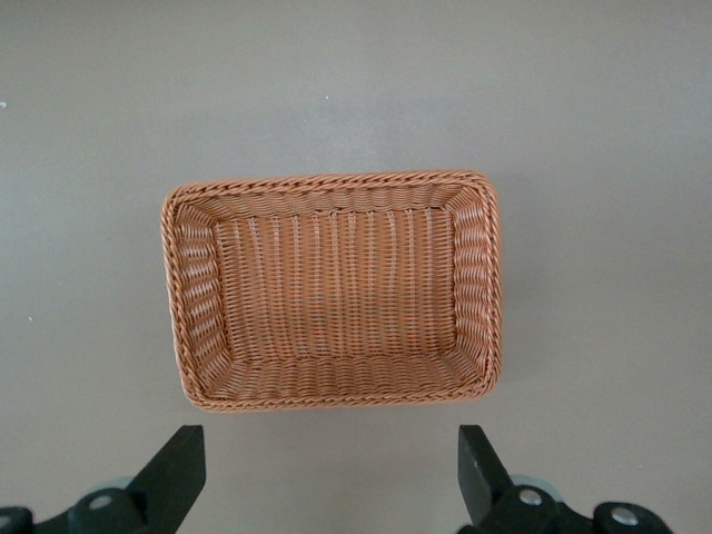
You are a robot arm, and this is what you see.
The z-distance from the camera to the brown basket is 0.503 m.
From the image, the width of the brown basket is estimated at 0.337 m.
